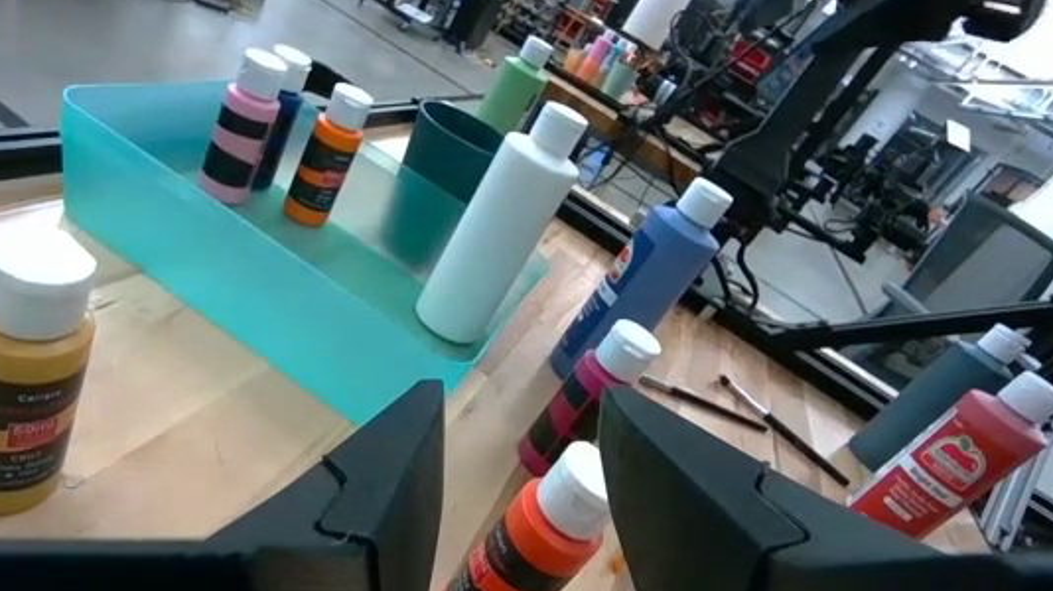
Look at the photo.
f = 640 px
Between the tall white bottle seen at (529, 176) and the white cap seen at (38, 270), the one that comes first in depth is the white cap.
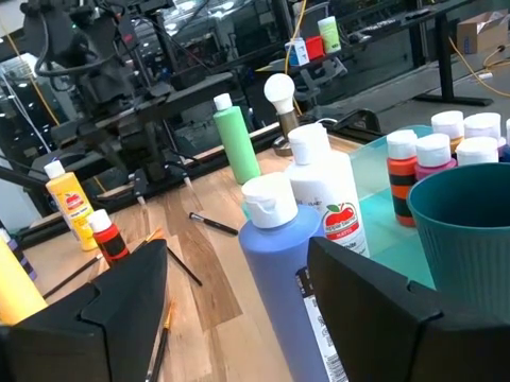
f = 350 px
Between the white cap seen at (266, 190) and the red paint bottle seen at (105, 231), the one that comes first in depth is the white cap.
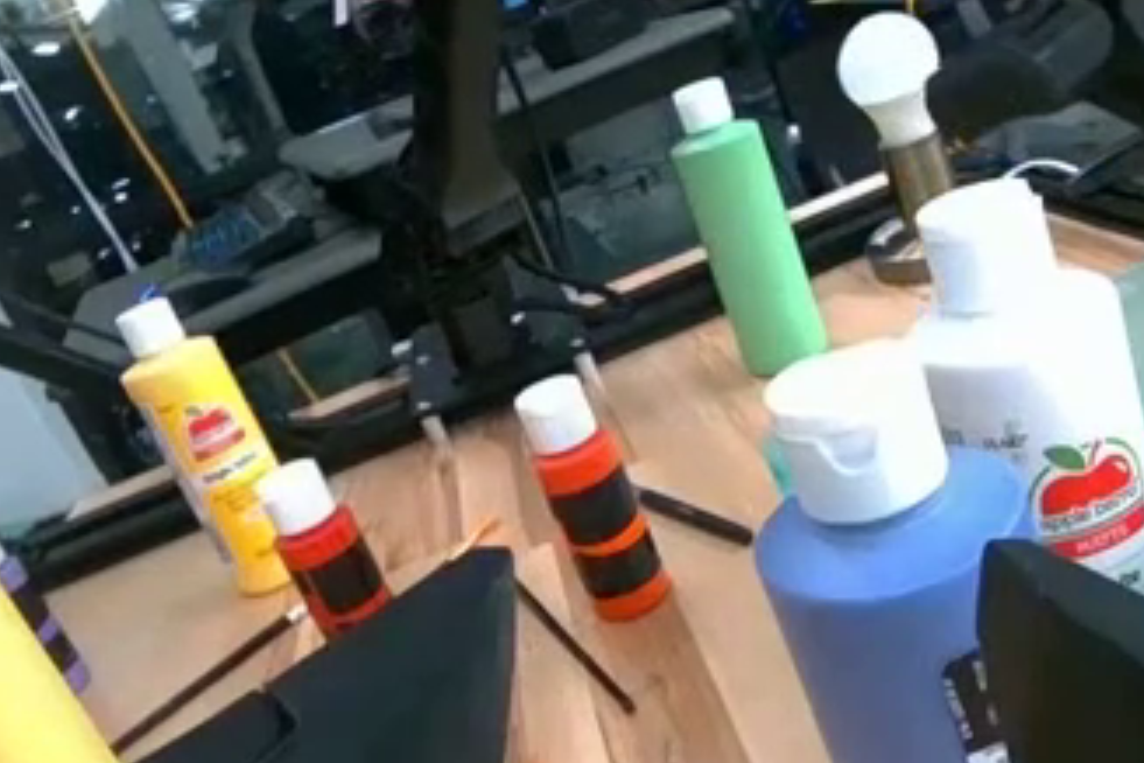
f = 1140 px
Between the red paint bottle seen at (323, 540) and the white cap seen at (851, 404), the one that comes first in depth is the white cap.
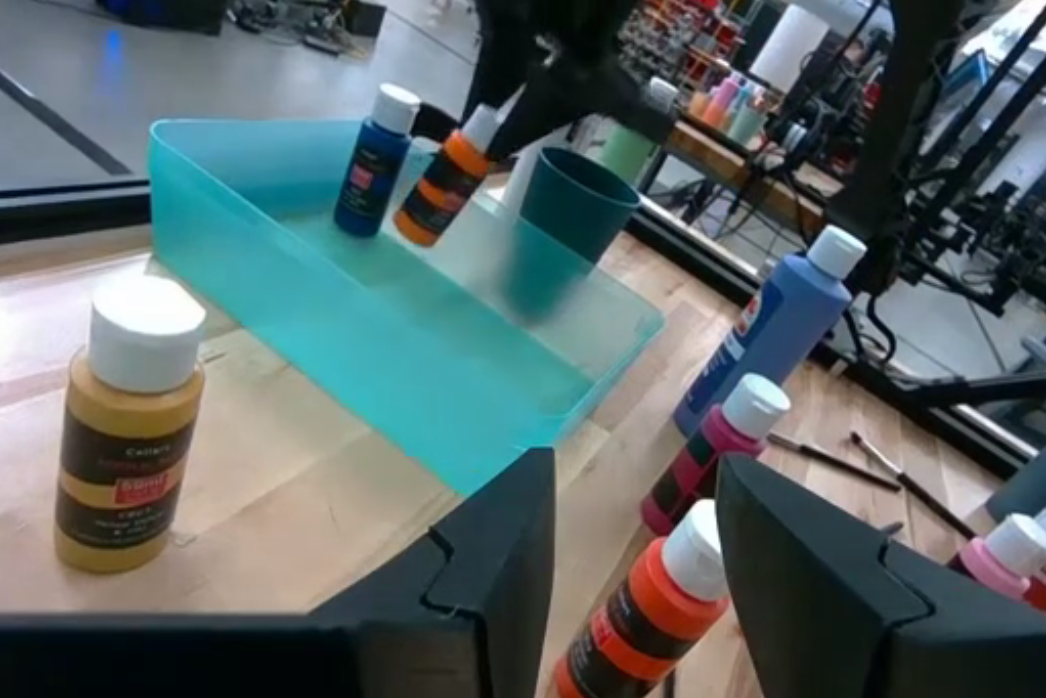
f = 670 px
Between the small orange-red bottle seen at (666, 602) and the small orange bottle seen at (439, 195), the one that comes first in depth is the small orange-red bottle.
